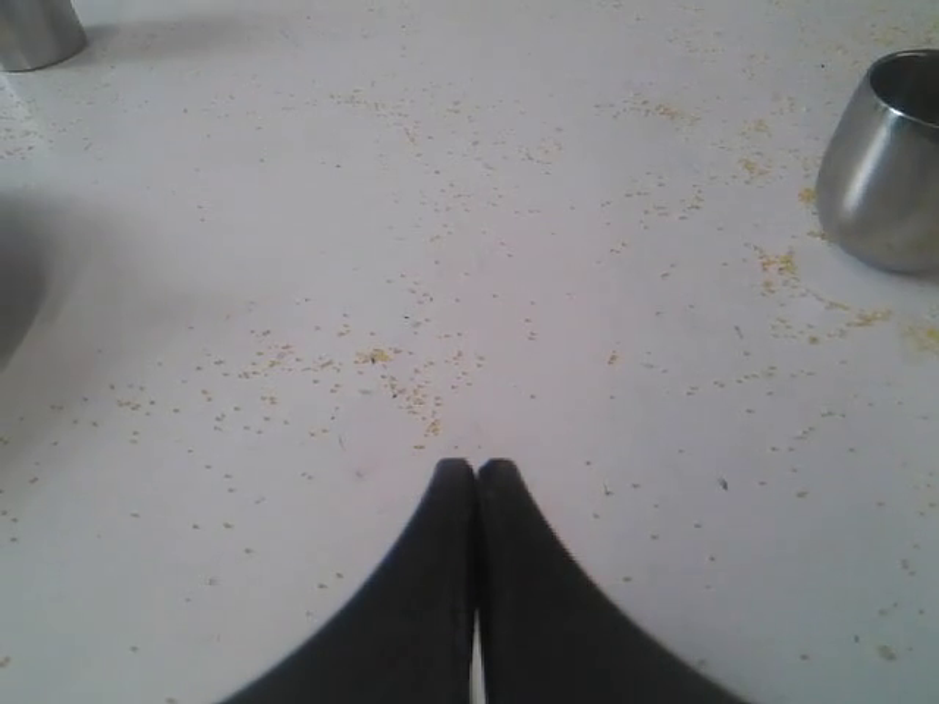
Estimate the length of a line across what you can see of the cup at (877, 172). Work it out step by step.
Physical size ≈ 8.7 cm
Opposite edges: (877, 60), (877, 267)
Size in pixels = 267 − 60 = 207 px
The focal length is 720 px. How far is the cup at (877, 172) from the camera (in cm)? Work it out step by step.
Depth = focal length × physical size ÷ size in pixels = 720 × 8.7 ÷ 207 = 30.3 cm
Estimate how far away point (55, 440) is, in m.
0.284
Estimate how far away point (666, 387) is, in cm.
28.6
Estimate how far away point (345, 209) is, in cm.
38.4
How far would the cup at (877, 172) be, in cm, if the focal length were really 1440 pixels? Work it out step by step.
Depth = focal length × physical size ÷ size in pixels = 1440 × 8.7 ÷ 207 = 60.5 cm
